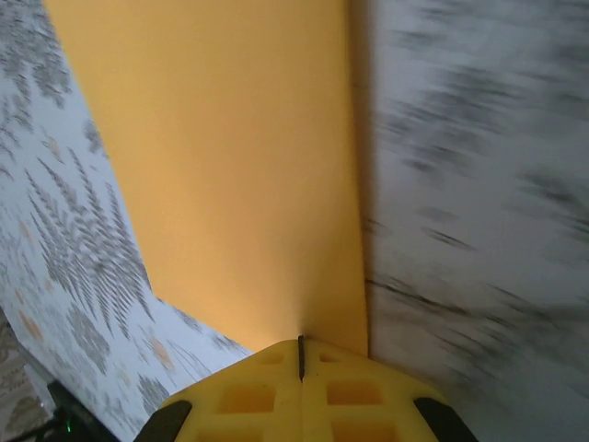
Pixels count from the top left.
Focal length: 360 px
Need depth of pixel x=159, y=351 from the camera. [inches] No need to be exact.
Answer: About 6 in
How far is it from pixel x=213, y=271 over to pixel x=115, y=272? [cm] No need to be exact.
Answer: About 8 cm
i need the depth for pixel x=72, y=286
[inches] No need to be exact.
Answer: About 9 in
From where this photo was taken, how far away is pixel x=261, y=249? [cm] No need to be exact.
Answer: About 9 cm
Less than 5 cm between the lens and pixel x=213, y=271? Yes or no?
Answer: No
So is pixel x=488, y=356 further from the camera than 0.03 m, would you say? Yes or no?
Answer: Yes
